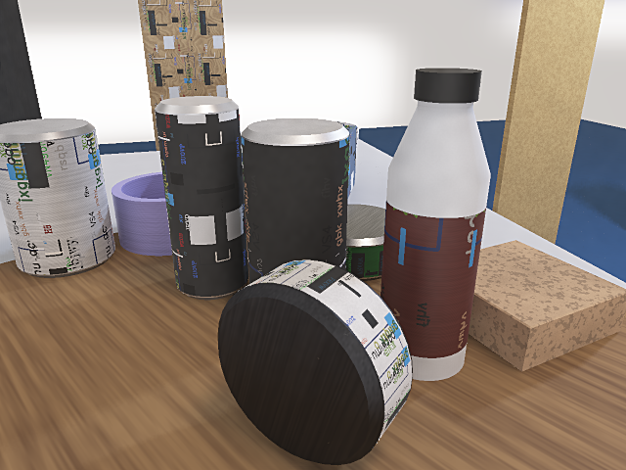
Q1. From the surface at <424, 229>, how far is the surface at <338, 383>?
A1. Approx. 8.9 cm

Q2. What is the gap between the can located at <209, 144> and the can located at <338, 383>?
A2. Approx. 9.5 cm

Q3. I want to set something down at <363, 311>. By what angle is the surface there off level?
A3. Approx. 37°

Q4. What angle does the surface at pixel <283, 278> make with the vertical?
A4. Approx. 78°

